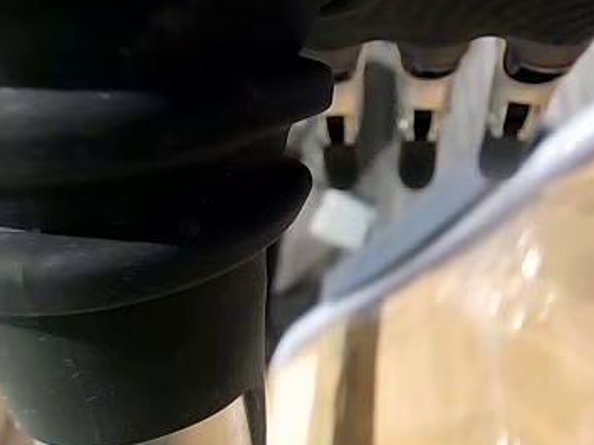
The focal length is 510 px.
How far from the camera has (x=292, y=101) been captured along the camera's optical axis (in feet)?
0.197

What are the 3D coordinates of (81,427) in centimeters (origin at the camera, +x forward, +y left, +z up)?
(6.2, 2.5, -2.4)

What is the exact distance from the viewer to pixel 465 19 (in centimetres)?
7.3

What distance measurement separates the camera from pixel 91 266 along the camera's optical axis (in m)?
0.051

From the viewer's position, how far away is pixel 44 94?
4.7 cm

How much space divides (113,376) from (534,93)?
11.0 centimetres

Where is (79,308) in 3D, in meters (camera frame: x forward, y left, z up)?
(0.053, 0.021, -0.009)

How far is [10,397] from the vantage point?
6.4cm

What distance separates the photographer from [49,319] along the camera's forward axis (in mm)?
55

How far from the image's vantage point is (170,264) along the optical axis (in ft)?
0.171

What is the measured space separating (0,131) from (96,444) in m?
0.039

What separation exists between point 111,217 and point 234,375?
0.099 feet

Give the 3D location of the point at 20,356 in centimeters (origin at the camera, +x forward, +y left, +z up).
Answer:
(5.9, 3.0, -1.5)

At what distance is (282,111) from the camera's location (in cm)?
5.9

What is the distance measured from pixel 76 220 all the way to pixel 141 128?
1.1 cm

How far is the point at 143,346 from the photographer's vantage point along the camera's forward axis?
0.192 feet
